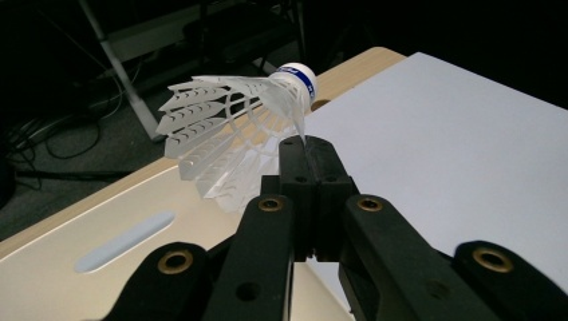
* **distant one of pixel 310,179, the slot-shaped handle near 123,242:** The slot-shaped handle near 123,242
* **pixel 145,70 z-depth:** 183.7 cm
* **spatial distance the slot-shaped handle near 123,242 to pixel 418,123:** 42.6 cm
* **pixel 540,113 to pixel 95,24 dist:** 154.5 cm
* **Distance (pixel 310,179, pixel 118,261):** 23.1 cm
* **pixel 95,24 camera depth:** 125.1 cm
* **3D dist pixel 452,225 to pixel 145,70:** 195.4 cm
* **pixel 540,113 observed depth:** 45.2 cm
